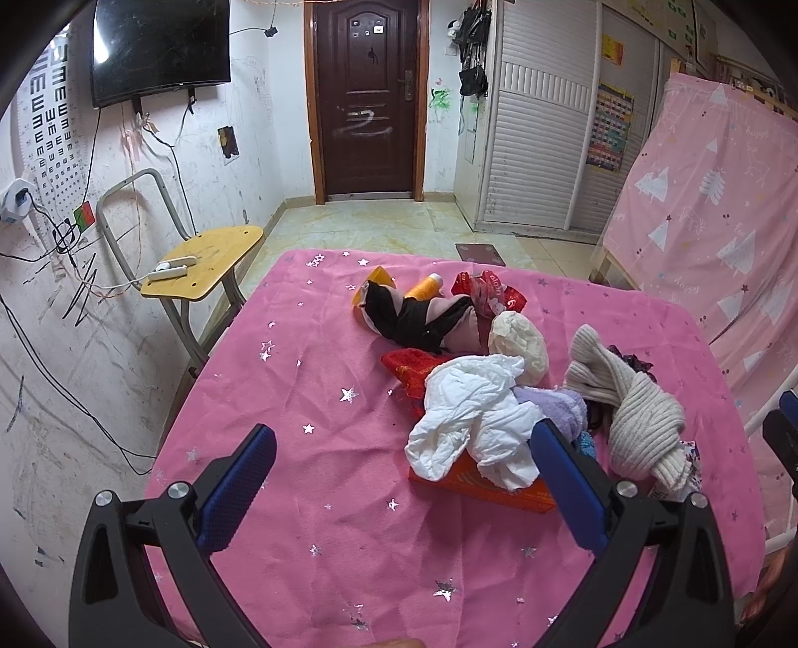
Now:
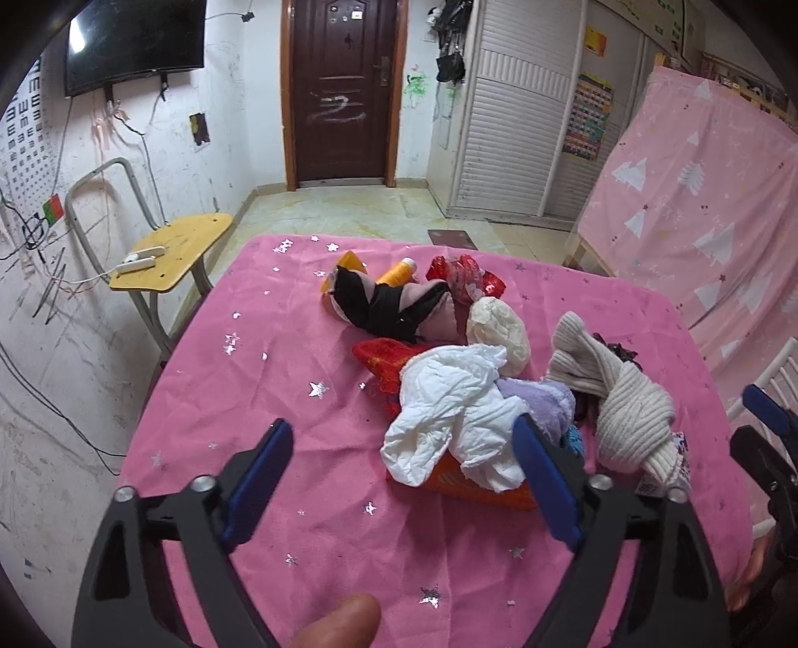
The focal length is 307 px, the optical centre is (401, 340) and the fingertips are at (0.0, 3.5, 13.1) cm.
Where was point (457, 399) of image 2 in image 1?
[475, 403]
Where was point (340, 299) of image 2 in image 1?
[371, 312]
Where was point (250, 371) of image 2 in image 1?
[285, 377]
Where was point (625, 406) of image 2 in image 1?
[636, 415]
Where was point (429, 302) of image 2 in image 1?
[454, 315]
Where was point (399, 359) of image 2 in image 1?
[424, 368]
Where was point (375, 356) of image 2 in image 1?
[403, 364]
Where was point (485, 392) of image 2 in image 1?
[501, 398]
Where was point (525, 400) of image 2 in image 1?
[538, 405]
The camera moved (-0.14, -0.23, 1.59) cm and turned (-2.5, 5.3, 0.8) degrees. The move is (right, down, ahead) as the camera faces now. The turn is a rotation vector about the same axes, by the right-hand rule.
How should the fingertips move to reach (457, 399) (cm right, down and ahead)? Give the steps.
Match in image 1: (475, 403)
Lens distortion: too large to triangulate
Estimated depth ≈ 13.7 cm
Right of the camera = (x − centre x) × depth ÷ focal length = (457 − 401) × 13.7 ÷ 307 = 2.5 cm
Down from the camera = (y − centre y) × depth ÷ focal length = (399 − 340) × 13.7 ÷ 307 = 2.6 cm
Offset = (right, down, depth) − fingertips = (2.5, 2.6, 13.7) − (0.0, 3.5, 13.1) = (2.5, -0.9, 0.6) cm
If I closed now, would that point be between the fingertips? maybe
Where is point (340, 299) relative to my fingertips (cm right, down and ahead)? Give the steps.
Match in image 1: (371, 312)
Lens distortion: small
Corrected for the turn = (371, 312) rotated by (2.5, -5.3, -0.8) degrees = (341, 299)
Parallax in x = 341 − 340 = 1 px, too small to triangulate
Estimated depth ≈ 20.5 cm
Right of the camera = (x − centre x) × depth ÷ focal length = (340 − 401) × 20.5 ÷ 307 = -4.1 cm
Down from the camera = (y − centre y) × depth ÷ focal length = (299 − 340) × 20.5 ÷ 307 = -2.7 cm
Offset = (right, down, depth) − fingertips = (-4.1, -2.7, 20.5) − (0.0, 3.5, 13.1) = (-4.1, -6.2, 7.4) cm
If I closed now, would that point be between the fingertips? no
